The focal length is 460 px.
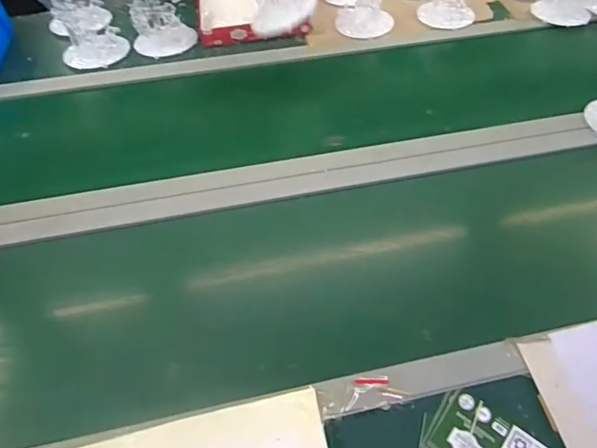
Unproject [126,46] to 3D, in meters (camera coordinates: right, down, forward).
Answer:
(-0.369, -0.389, 1.056)

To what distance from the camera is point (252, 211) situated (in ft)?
2.59

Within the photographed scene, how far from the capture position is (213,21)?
3.444 feet

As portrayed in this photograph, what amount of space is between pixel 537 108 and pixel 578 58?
189 millimetres

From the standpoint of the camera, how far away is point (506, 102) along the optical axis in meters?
0.88

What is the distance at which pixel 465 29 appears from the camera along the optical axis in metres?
1.00

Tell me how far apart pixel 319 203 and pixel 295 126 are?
0.514 ft

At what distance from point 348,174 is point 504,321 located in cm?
33.3

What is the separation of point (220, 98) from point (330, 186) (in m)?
0.25

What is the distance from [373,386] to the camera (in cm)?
53.2

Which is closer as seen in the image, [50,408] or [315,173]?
[315,173]

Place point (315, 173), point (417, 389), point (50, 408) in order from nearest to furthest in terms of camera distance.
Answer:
point (417, 389) → point (315, 173) → point (50, 408)

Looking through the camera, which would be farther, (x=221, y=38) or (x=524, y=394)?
(x=221, y=38)

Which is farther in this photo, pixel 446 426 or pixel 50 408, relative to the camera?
pixel 50 408

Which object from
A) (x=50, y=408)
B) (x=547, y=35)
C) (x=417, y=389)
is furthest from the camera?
(x=50, y=408)

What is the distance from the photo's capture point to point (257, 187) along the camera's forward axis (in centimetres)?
77.9

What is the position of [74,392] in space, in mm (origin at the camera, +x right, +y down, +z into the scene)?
(-537, 409, 1203)

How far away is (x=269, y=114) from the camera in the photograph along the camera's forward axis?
82.6 centimetres

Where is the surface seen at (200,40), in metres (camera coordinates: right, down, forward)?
(-0.209, -0.403, 1.036)

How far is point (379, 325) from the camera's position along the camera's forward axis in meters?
0.59

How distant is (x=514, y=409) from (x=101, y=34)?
3.521 feet

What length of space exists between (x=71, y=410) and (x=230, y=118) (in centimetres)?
85.7

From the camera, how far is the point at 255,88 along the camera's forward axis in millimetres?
815
